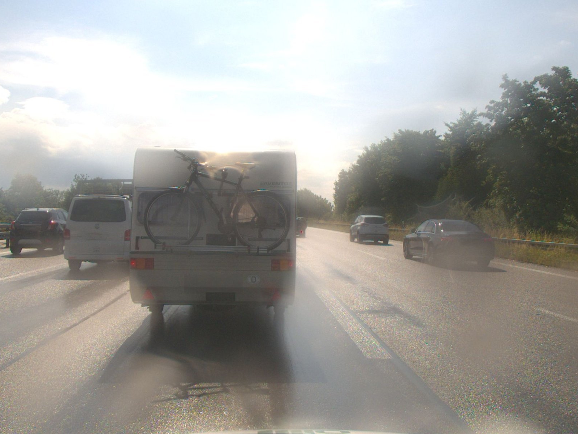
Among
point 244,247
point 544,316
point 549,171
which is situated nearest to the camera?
point 244,247

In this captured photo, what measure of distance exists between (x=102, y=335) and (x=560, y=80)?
29876mm

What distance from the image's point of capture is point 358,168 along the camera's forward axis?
6953cm

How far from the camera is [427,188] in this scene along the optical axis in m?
50.0

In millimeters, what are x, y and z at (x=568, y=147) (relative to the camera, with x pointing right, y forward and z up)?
(15066, 31827, 3590)

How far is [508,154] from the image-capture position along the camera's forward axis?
3052cm

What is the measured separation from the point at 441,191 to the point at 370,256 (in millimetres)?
22720

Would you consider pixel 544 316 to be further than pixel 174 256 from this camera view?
Yes

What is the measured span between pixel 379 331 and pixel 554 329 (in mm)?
2455

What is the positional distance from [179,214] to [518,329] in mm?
4898

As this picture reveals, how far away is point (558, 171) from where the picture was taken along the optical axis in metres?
28.1

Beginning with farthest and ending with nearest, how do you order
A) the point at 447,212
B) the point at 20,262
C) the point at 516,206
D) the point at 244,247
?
the point at 447,212
the point at 516,206
the point at 20,262
the point at 244,247

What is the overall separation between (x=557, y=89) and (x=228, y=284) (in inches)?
1059

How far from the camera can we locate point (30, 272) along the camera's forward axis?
588 inches

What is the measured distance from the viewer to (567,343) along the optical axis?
292 inches

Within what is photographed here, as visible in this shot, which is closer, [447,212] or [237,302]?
[237,302]

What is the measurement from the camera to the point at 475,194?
43.9 metres

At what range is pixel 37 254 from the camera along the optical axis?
71.0ft

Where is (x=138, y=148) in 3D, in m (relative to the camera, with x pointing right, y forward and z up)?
(-1.95, 7.49, 0.84)

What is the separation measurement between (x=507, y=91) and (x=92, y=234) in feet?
82.7

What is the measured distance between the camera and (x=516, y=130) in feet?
103

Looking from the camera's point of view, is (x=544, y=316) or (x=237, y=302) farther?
(x=544, y=316)

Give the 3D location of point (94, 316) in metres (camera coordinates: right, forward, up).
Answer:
(-2.95, 8.78, -1.43)
